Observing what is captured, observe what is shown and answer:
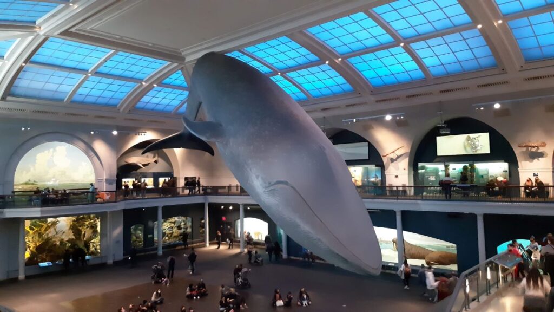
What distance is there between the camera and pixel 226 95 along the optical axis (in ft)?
13.7

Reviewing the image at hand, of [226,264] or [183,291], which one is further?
[226,264]

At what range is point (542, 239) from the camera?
17.3 meters

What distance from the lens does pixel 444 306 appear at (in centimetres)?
934

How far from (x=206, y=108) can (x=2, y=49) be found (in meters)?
21.0

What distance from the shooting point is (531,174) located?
19922 millimetres

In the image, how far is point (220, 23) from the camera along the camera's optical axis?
17703mm

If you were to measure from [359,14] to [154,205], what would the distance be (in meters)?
18.5

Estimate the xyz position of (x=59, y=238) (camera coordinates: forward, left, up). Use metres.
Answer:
(23.86, 14.03, -5.29)

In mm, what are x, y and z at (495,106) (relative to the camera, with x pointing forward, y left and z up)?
(19484, -11540, 2610)

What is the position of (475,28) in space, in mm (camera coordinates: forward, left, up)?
(17188, -9248, 5901)

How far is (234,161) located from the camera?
364 centimetres

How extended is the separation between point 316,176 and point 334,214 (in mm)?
358

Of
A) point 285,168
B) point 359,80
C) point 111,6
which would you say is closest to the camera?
point 285,168

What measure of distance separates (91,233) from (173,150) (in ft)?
34.4

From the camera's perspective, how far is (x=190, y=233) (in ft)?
102

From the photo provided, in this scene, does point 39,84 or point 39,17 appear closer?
point 39,17

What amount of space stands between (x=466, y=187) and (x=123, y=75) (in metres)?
21.7

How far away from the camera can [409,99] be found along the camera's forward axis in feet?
75.2

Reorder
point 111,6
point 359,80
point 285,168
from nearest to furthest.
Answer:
point 285,168 → point 111,6 → point 359,80

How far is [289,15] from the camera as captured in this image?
1692 cm

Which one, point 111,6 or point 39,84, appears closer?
point 111,6

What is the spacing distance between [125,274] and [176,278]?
11.5 ft
